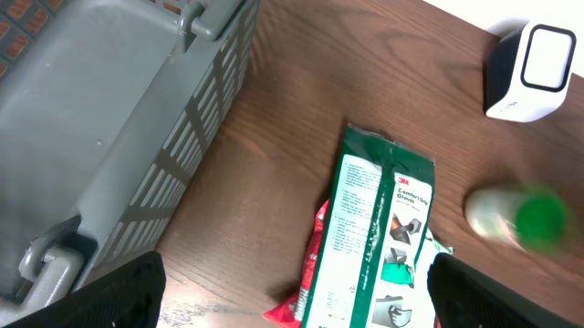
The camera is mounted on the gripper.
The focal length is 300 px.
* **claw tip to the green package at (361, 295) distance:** 27.3 centimeters
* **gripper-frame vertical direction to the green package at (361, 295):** down
